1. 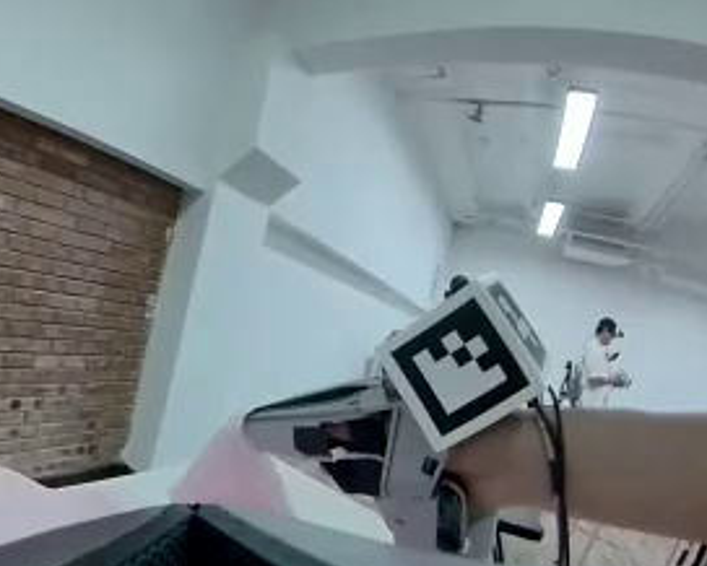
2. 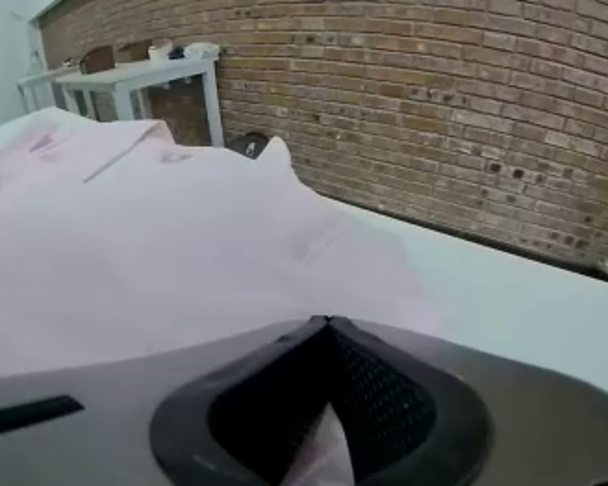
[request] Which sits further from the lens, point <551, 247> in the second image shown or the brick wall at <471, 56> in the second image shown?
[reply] point <551, 247> in the second image shown
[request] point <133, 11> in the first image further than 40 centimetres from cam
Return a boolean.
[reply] true
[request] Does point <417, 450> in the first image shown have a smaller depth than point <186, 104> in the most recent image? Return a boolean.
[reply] true
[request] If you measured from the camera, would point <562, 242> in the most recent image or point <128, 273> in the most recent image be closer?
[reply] point <128, 273> in the most recent image
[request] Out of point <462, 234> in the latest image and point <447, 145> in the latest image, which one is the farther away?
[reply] point <462, 234> in the latest image
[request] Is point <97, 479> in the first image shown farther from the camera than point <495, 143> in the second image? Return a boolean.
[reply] true
